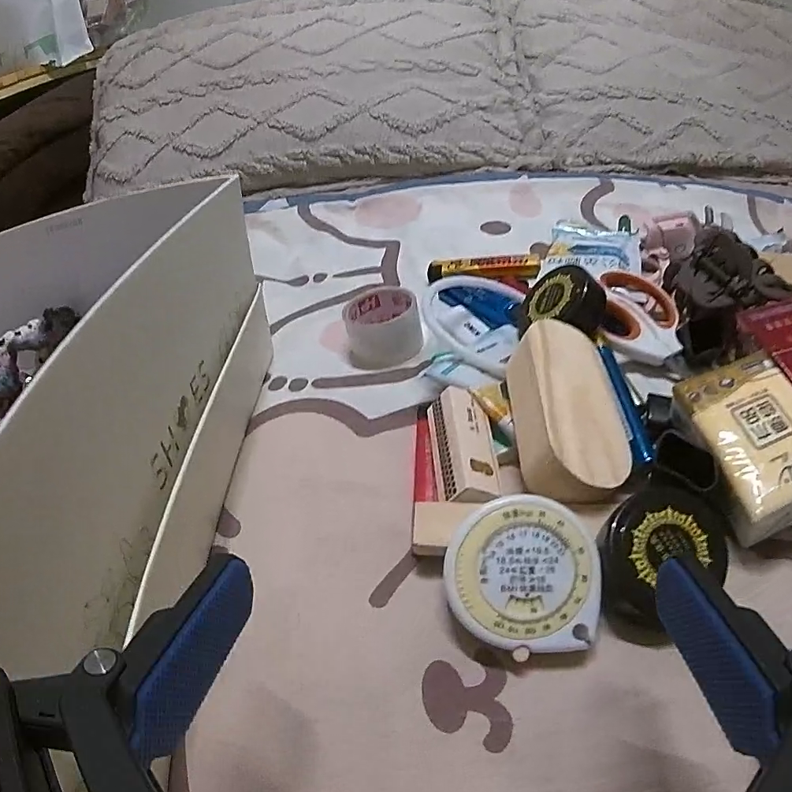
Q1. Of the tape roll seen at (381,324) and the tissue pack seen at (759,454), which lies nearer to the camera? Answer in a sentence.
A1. Comparing the tape roll seen at (381,324) and the tissue pack seen at (759,454), the smaller distance from the camera belongs to the tissue pack.

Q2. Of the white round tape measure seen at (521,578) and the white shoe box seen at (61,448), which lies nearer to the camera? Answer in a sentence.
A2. Comparing the white round tape measure seen at (521,578) and the white shoe box seen at (61,448), the smaller distance from the camera belongs to the white shoe box.

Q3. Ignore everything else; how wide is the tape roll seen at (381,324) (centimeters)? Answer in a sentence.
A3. The span of the tape roll seen at (381,324) from edge to edge is 4.3 centimeters.

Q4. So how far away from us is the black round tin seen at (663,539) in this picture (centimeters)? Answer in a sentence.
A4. The estimated depth of the black round tin seen at (663,539) from the camera is 14.9 centimeters.

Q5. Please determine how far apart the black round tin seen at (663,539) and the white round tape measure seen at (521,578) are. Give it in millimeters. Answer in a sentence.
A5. Between the black round tin seen at (663,539) and the white round tape measure seen at (521,578), the distance is 51 millimeters.

